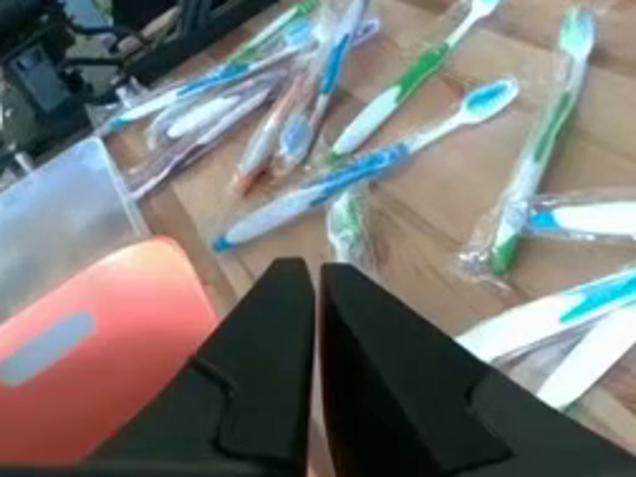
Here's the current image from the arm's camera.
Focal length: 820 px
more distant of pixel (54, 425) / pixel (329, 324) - Pixel (54, 425).
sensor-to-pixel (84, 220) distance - 53 cm.
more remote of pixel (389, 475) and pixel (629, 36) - Pixel (629, 36).
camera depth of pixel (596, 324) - 30 cm.
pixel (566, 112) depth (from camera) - 41 cm.
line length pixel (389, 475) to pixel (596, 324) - 24 cm.
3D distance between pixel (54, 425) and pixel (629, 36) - 35 cm.
